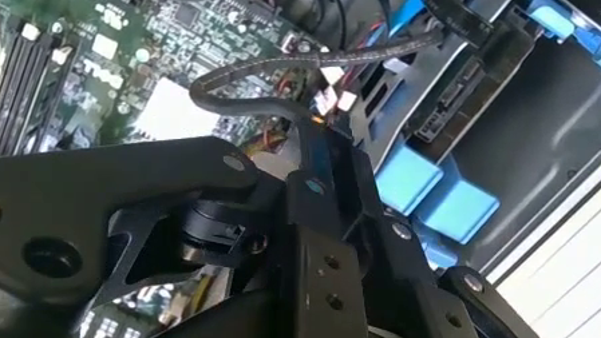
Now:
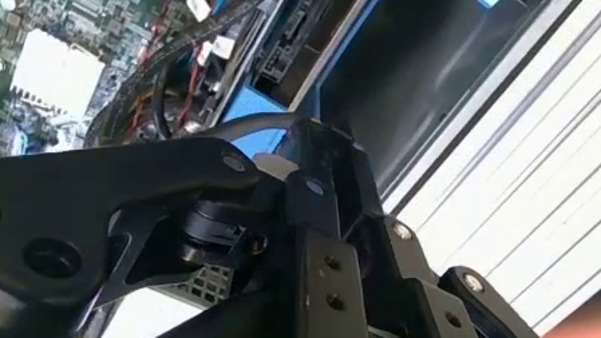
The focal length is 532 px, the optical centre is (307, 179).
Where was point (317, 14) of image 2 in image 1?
[473, 86]
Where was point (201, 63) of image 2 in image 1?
[322, 112]
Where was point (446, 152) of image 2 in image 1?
[578, 205]
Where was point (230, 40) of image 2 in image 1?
[353, 95]
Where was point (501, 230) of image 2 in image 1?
[570, 264]
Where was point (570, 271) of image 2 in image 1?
out of view
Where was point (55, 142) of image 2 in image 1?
hidden
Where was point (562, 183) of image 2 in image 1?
out of view
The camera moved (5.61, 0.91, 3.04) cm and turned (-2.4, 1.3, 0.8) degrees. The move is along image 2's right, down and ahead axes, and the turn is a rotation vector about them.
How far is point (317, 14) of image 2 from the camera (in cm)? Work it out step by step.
In image 1: (473, 86)
Lens distortion: small
Corrected for the turn = (473, 86) rotated by (2.4, -1.3, -0.8) degrees = (460, 61)
Disparity in x = 460 - 317 = 143 px
Pixels from centre = 460 - 307 = 153 px
Depth = (focal length * move right - pixels from centre * move ahead) / disparity = (532 * 5.61 - 153 * 3.04) / 143 = (2984.52 - 465.12) / 143 = 2519.4 / 143 = 17.6 cm
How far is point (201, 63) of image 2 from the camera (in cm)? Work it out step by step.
In image 1: (322, 112)
Lens distortion: small
Corrected for the turn = (322, 112) rotated by (2.4, -1.3, -0.8) degrees = (309, 89)
Disparity in x = 309 - 201 = 108 px
Pixels from centre = 309 - 307 = 2 px
Depth = (focal length * move right - pixels from centre * move ahead) / disparity = (532 * 5.61 - 2 * 3.04) / 108 = (2984.52 - 6.08) / 108 = 2978.44 / 108 = 27.6 cm
